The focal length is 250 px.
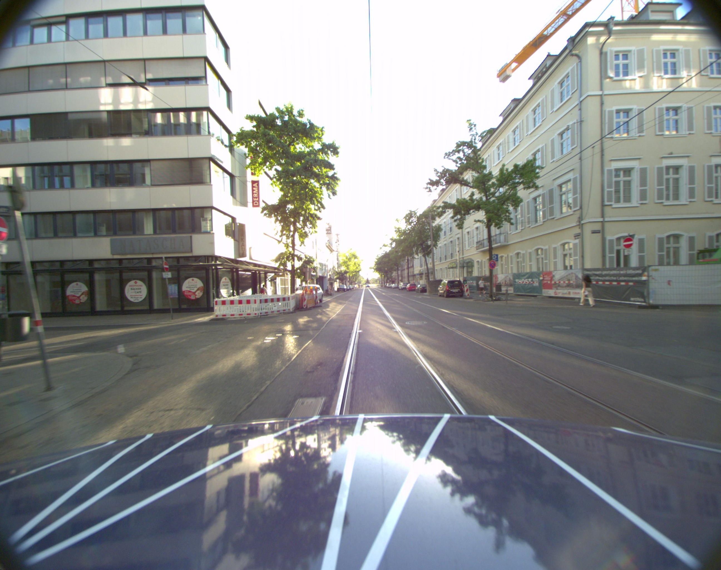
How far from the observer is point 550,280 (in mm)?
17870

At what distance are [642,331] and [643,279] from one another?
6810 millimetres

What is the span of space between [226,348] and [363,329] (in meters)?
4.56

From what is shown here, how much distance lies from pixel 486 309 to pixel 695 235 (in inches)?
533

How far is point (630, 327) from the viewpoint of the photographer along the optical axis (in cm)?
805

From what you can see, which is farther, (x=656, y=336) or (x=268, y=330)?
(x=268, y=330)

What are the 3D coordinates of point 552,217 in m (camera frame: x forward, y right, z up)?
(18.12, 13.61, 5.01)

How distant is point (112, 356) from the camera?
23.0 feet

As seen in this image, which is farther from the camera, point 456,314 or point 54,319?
point 54,319

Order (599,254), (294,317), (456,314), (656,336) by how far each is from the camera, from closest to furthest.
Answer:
(656,336), (456,314), (294,317), (599,254)

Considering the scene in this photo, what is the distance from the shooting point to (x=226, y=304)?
522 inches

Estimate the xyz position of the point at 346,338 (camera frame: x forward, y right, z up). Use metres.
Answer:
(7.94, -0.47, -1.59)

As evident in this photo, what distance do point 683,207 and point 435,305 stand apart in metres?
15.5

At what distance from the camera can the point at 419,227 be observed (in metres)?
35.4

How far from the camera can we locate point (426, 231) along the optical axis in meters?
37.9

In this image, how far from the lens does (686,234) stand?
1514cm

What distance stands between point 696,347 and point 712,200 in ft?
56.8

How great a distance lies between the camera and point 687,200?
1501 cm

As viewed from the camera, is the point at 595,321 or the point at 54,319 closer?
the point at 595,321

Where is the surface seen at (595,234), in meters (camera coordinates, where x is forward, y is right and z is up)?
(15.17, 14.00, 3.17)

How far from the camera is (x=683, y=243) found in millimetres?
15153

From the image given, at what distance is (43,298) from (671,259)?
131 feet

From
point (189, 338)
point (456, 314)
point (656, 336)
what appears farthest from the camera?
point (456, 314)
